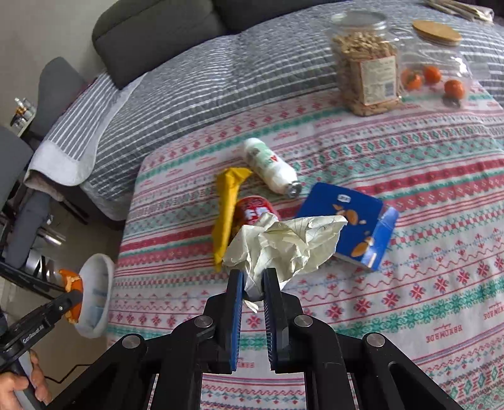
To fix the centring error on the blue box at [359, 227], should the camera be rotated left or right?
a. left b. right
b
Which vertical edge of the picture, left or right, is furthest from the blue box at [359, 227]?
a. left b. right
a
